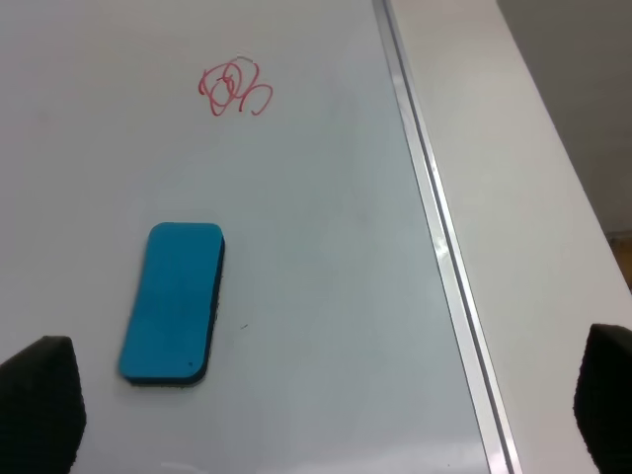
Along the line the hand is pointing, how far ahead of the fingertips does the whiteboard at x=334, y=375 lie?
1: 41cm 2: 23cm 3: 137cm 4: 75cm
2
